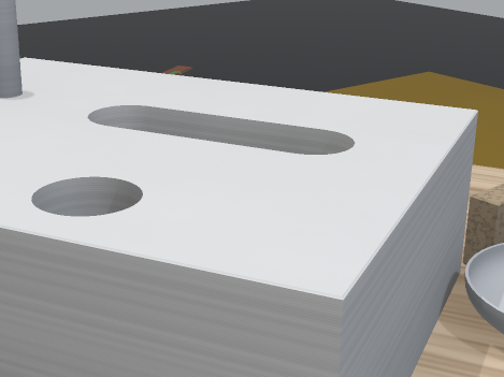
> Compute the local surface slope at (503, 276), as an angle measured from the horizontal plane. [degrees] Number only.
37
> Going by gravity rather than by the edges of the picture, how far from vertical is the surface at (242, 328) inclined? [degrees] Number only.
0
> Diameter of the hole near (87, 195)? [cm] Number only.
3.0
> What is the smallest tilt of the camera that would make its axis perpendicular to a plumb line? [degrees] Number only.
21
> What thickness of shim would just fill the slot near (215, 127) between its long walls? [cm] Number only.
2.9
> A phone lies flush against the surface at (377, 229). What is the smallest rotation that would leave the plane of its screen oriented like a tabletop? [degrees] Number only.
0
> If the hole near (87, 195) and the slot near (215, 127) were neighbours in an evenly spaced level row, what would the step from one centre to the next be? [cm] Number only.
7.4
